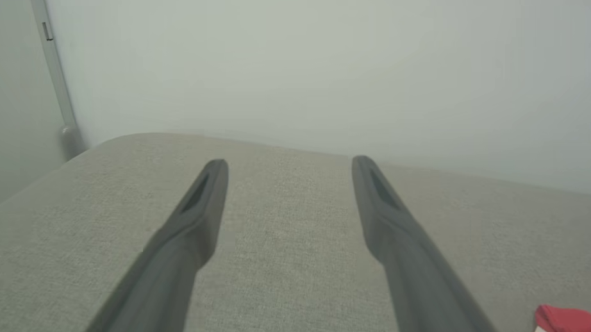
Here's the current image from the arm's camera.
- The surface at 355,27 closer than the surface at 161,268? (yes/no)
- No
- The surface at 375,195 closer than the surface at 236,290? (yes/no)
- Yes
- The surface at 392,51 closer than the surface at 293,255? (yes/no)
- No
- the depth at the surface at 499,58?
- 0.531 meters
